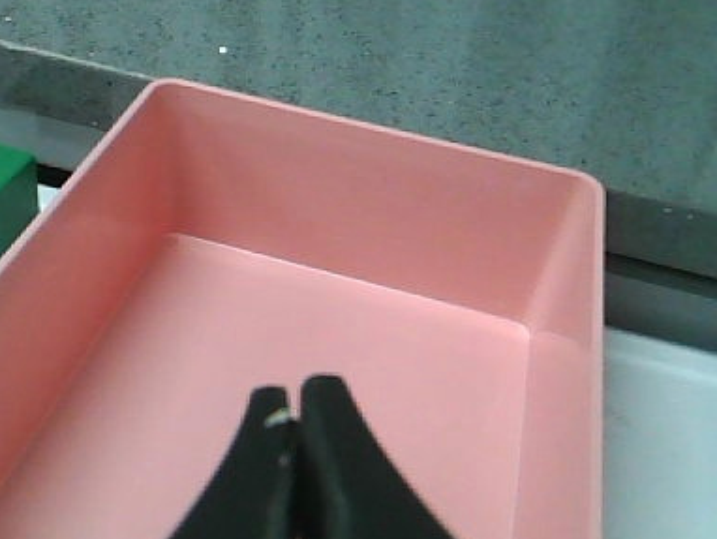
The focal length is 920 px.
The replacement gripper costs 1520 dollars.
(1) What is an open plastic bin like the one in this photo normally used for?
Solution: Holding or storing things
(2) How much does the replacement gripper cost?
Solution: The replacement gripper costs 1520 dollars.
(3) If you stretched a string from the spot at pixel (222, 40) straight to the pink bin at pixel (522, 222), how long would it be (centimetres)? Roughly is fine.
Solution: Approximately 21 cm.
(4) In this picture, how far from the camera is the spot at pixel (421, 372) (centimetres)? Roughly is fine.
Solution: Maybe 49 cm.
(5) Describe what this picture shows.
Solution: A dark two-fingered gripper points into an empty pink plastic bin, with a speckled grey surface behind it and part of a green object at the left edge.
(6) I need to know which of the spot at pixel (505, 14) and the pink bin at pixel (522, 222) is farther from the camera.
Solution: It would be the spot at pixel (505, 14).
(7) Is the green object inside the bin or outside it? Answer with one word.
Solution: Outside
